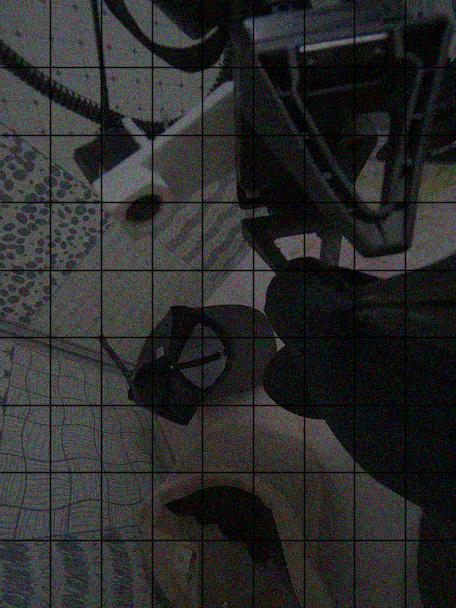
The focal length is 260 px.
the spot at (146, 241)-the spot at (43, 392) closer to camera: the spot at (43, 392)
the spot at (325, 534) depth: 31.6 centimeters
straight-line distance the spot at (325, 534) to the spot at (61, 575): 28.4 centimeters
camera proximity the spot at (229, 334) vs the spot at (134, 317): the spot at (229, 334)
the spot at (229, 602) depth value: 31.9 centimeters
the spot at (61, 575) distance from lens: 27.3 centimeters
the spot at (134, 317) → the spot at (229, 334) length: 30.5 centimeters
